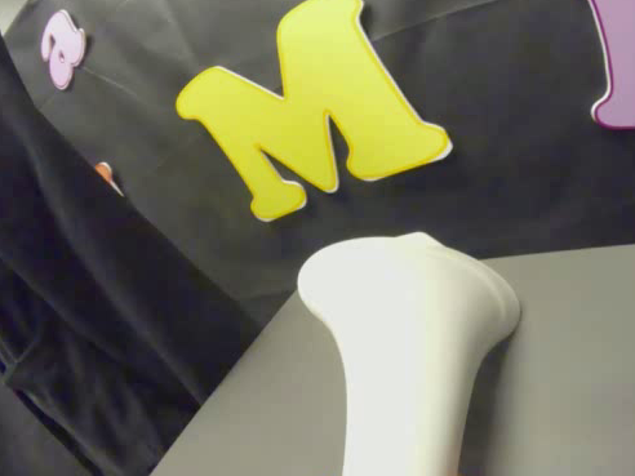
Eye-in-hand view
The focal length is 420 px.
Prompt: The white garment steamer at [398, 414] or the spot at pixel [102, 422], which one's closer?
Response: The white garment steamer at [398, 414] is nearer the lens.

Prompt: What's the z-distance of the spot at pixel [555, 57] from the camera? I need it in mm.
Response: Around 410mm.

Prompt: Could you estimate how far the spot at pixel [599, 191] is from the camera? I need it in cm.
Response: It's 48.1cm away.

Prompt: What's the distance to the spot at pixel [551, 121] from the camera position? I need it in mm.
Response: Approximately 462mm.

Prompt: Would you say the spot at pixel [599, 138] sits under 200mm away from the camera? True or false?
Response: False

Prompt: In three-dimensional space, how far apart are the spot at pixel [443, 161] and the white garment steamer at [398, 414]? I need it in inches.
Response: approx 20.1in

